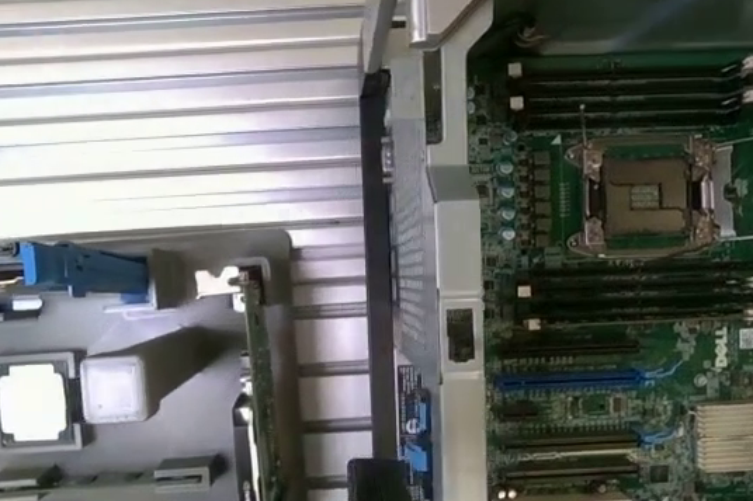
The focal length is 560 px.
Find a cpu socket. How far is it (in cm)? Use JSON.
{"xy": [651, 190], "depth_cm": 34.9}
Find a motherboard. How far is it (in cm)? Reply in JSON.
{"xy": [630, 171], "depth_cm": 34.8}
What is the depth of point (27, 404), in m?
0.352
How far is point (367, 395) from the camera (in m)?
0.378
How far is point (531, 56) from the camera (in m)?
0.344
